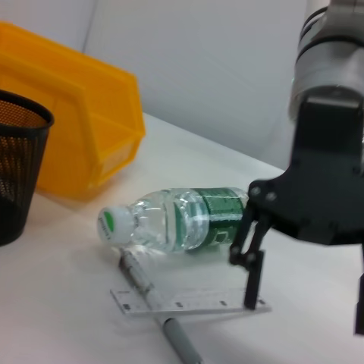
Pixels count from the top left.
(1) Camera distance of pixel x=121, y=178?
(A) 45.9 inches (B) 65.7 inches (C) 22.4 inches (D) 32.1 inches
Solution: C
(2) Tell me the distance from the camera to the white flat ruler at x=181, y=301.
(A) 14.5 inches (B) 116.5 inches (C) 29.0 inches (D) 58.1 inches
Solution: A
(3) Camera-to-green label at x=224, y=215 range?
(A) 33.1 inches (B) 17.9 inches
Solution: B
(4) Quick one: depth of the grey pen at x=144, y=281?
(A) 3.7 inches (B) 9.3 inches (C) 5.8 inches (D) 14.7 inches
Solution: D
